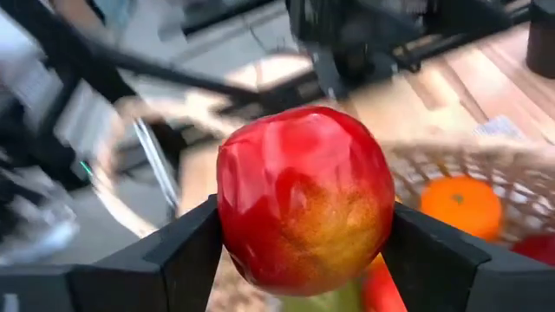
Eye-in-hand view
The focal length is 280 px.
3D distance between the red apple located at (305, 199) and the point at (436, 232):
3 cm.
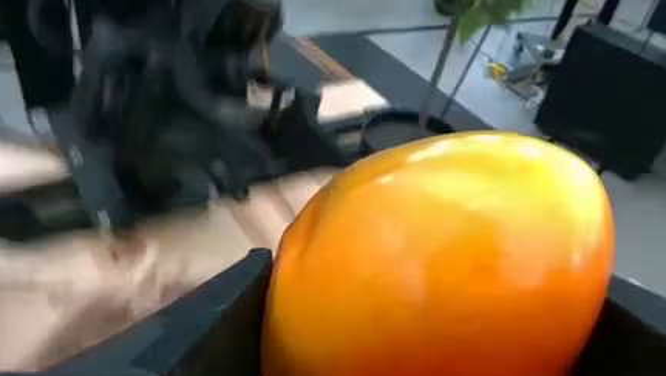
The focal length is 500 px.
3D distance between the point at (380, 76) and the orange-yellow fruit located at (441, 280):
280 cm.
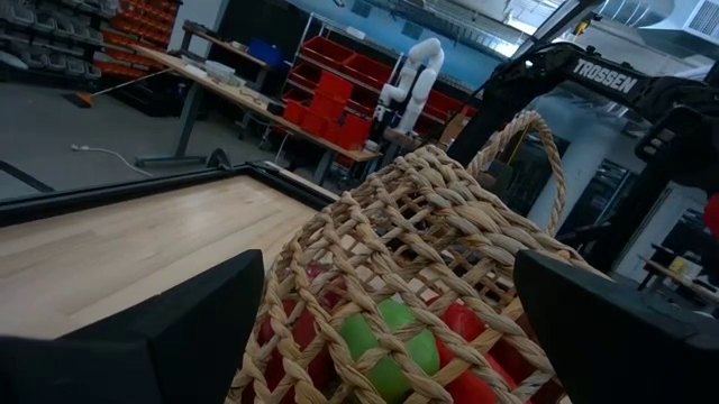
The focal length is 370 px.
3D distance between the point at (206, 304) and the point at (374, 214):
13 cm.
